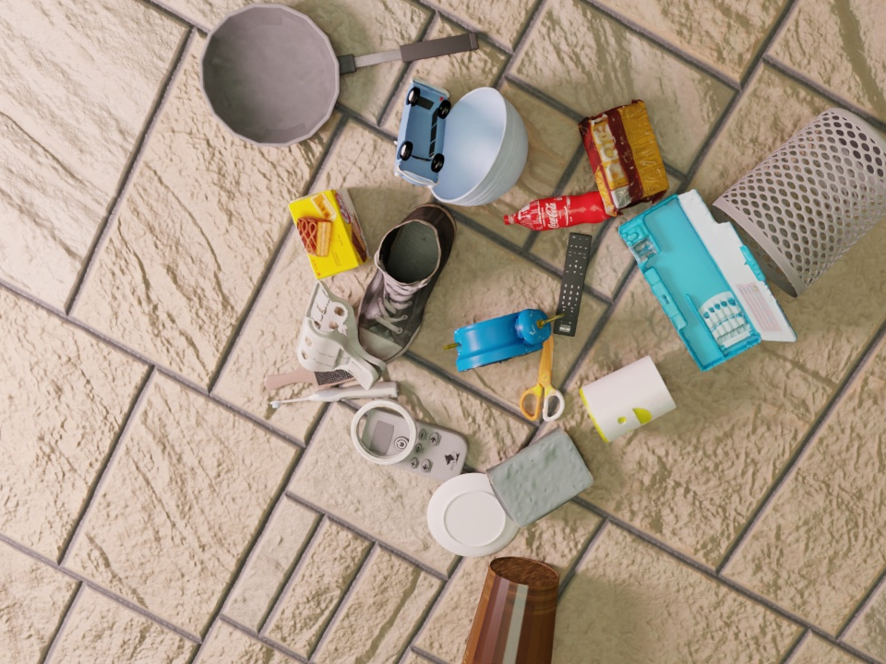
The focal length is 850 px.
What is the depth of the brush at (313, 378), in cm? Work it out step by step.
Opposite edges: (264, 380), (352, 376)
Physical size parallel to the image plane ≈ 12.4 cm
Size in the image = sqrt((352 - 264)^2 + (380 - 376)^2) = 88 px
Depth = focal length * physical size / size in the image = 850 * 12.4 / 88 = 119.8 cm
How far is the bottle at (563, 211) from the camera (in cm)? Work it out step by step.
Opposite edges: (503, 220), (604, 205)
Physical size parallel to the image plane ≈ 13.3 cm
Size in the image = sqrt((604 - 503)^2 + (220 - 205)^2) = 102 px
Depth = focal length * physical size / size in the image = 850 * 13.3 / 102 = 110.8 cm
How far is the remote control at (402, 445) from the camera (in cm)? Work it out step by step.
Opposite edges: (351, 422), (467, 456)
Physical size parallel to the image plane ≈ 17.1 cm
Size in the image = sqrt((467 - 351)^2 + (456 - 422)^2) = 121 px
Depth = focal length * physical size / size in the image = 850 * 17.1 / 121 = 120.1 cm
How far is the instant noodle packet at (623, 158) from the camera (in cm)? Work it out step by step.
Opposite edges: (610, 108), (640, 203)
Physical size parallel to the image plane ≈ 12.6 cm
Size in the image = sqrt((640 - 610)^2 + (203 - 108)^2) = 100 px
Depth = focal length * physical size / size in the image = 850 * 12.6 / 100 = 107.1 cm
